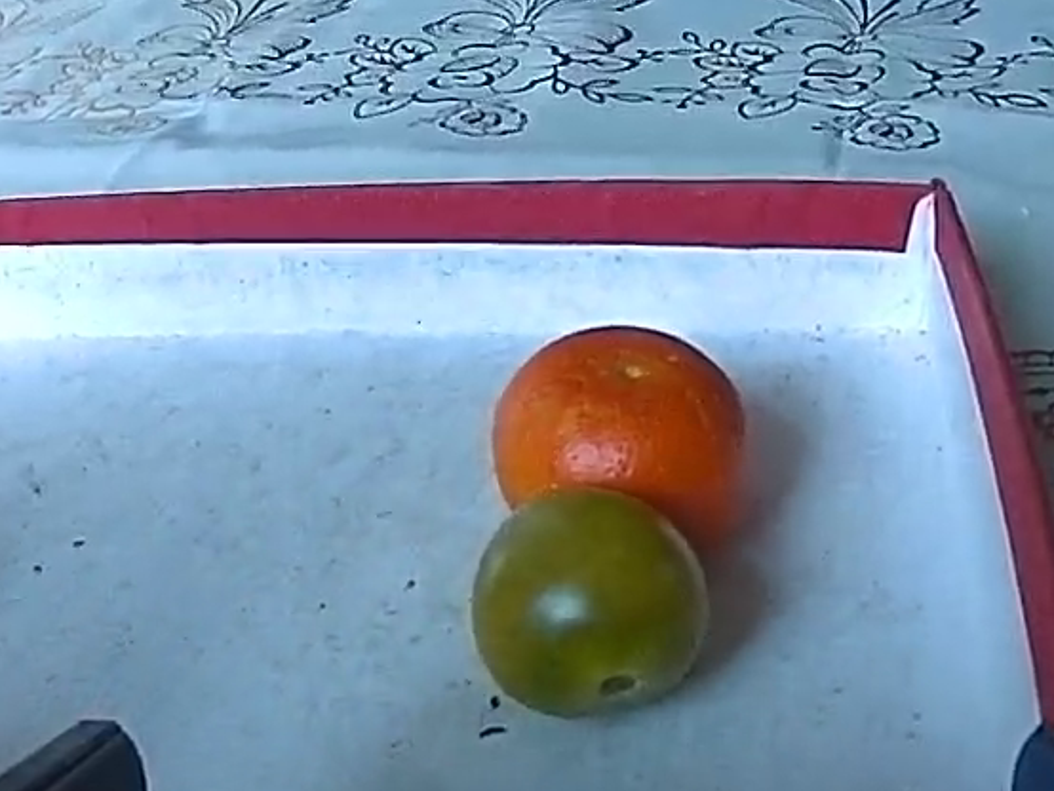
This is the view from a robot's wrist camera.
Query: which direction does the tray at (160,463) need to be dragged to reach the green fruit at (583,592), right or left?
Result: right
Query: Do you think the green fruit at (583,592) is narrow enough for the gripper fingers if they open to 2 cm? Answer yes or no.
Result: no
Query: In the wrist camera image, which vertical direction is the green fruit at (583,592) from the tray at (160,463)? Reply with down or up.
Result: down
